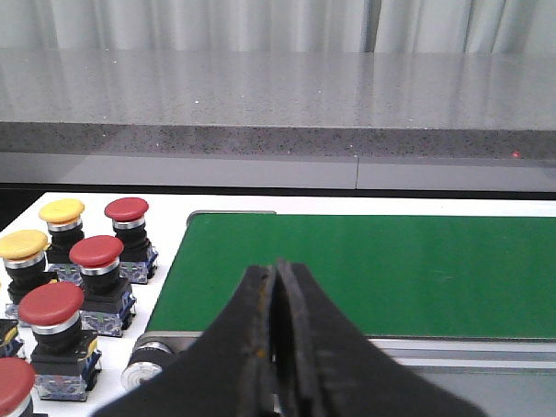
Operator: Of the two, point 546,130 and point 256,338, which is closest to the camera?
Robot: point 256,338
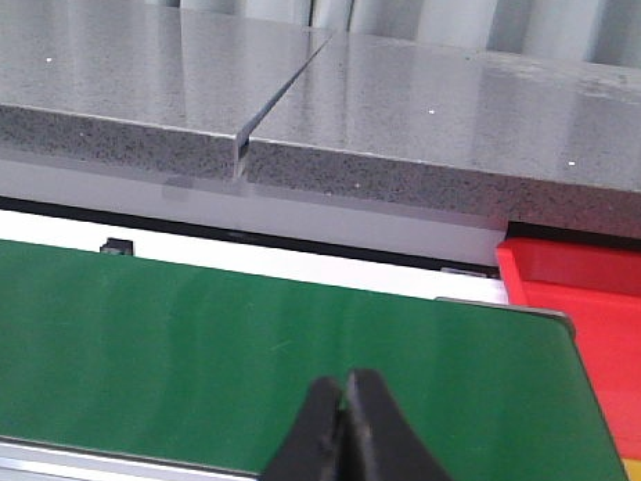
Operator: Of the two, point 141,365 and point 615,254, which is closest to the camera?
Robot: point 141,365
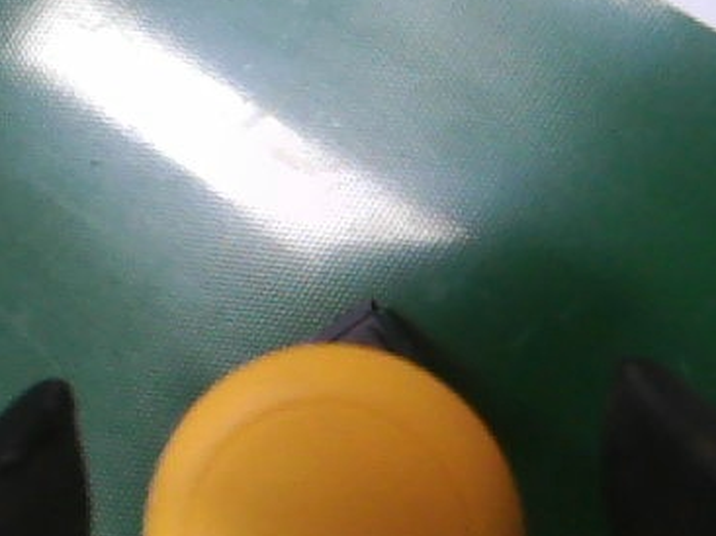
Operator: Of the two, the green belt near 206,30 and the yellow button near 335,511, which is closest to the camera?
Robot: the yellow button
